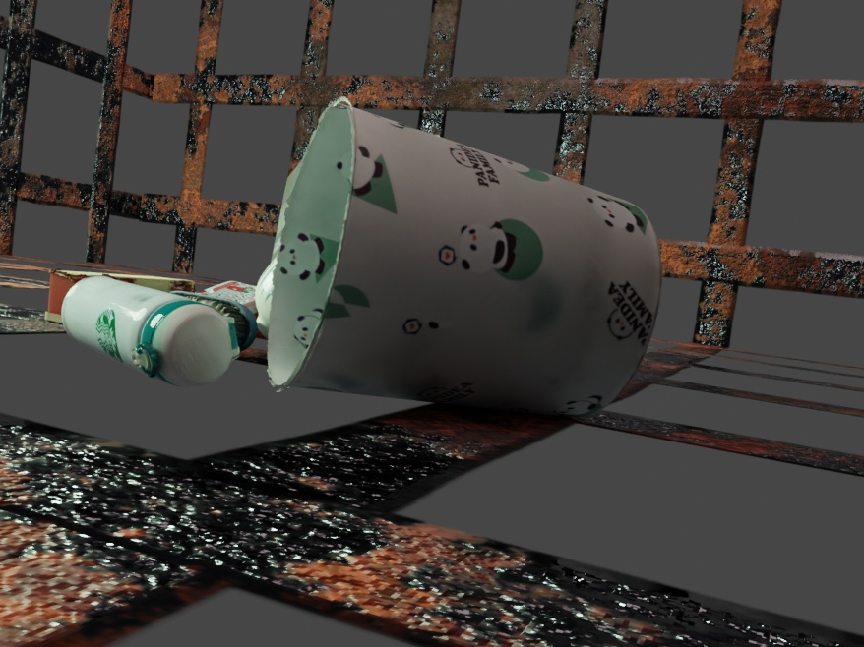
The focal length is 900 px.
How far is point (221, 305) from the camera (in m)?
0.90
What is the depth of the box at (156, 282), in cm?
105.8
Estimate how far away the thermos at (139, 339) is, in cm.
71.1
